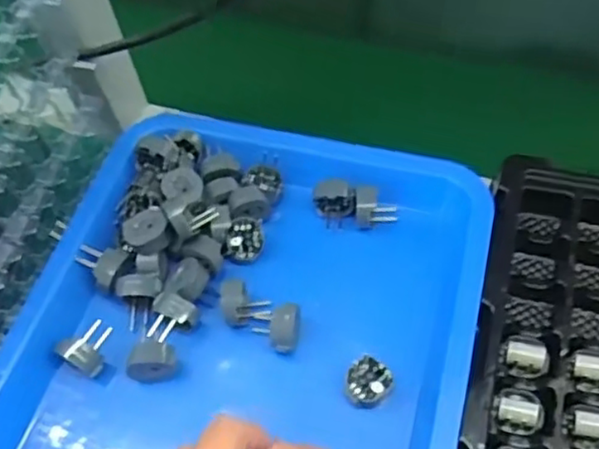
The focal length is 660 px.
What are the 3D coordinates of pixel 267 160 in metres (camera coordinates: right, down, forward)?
(-0.022, -0.045, 0.459)

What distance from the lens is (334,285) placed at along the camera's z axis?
17.36 inches

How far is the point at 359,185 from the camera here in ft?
1.430

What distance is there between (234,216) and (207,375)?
4.10 inches

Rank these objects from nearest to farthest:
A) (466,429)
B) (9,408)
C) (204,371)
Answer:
(466,429)
(9,408)
(204,371)

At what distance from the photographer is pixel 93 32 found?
1.464ft

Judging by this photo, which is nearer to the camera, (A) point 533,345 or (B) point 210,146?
(A) point 533,345

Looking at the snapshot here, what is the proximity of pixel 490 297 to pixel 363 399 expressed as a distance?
9.5cm

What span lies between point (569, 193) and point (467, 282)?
0.100 m

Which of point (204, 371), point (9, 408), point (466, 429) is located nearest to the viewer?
point (466, 429)

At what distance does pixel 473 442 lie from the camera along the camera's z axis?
13.36 inches

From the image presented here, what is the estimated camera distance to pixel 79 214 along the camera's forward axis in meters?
0.437

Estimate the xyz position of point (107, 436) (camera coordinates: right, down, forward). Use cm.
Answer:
(-16.1, 17.7, 55.9)

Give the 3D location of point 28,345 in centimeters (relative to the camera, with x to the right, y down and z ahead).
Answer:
(-15.8, 7.0, 39.2)

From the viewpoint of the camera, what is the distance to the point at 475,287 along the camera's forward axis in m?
0.384

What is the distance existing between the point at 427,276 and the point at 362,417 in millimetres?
103

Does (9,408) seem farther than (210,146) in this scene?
No

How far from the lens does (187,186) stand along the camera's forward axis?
0.438 m

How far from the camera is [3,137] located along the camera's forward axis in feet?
1.219

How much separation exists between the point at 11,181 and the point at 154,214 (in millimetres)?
84

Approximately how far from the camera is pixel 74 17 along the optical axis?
0.429 m

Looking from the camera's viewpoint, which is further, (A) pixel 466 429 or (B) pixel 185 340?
(B) pixel 185 340

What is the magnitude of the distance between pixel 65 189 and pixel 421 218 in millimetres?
239
